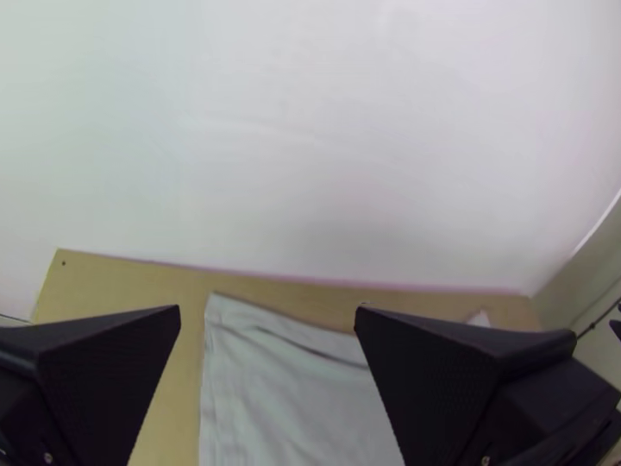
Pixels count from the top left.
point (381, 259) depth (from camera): 51.7 centimetres
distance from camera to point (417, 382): 6.9 centimetres
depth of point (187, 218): 37.9 centimetres
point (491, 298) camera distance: 67.4 centimetres
